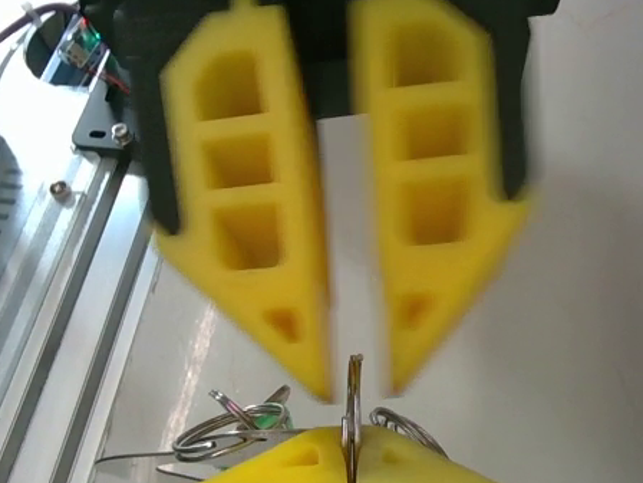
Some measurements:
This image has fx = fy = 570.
(1) What depth would a depth sensor at the camera report for the spot at pixel column 188, row 249 (millimeters)?
Solution: roughly 90 millimeters
(2) How far is the spot at pixel column 630, row 465 from where the picture was taken (millimeters)?
Solution: roughly 252 millimeters
(3) For this image, is the camera closer to the spot at pixel column 7, row 214 or not, when compared with the spot at pixel column 132, row 365?
Solution: nope
(4) Say whether the spot at pixel column 181, row 457 is located less than 160 millimeters from the camera that shot this.
Solution: nope
(5) what depth is the spot at pixel column 320, row 470 at
Report lengths in millimeters.
Solution: roughly 75 millimeters
(6) Give me the depth of the spot at pixel column 564, row 420. Report lengths in millimeters.
Solution: roughly 264 millimeters
